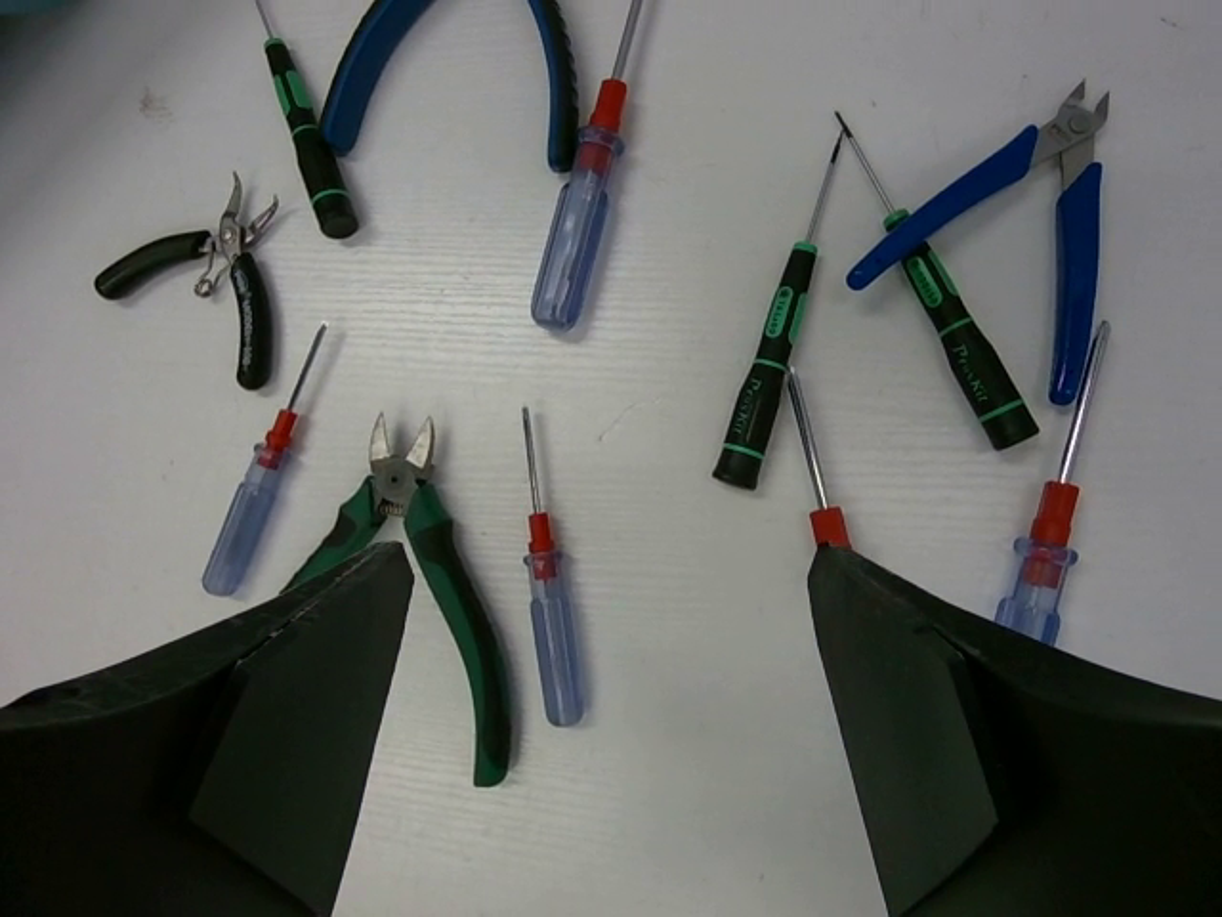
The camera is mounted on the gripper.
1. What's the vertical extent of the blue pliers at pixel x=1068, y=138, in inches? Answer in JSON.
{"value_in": 0.7}
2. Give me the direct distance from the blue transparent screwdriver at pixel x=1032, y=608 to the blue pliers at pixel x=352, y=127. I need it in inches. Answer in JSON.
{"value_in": 13.1}
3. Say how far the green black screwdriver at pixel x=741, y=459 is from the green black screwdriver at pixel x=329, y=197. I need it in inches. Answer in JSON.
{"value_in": 8.0}
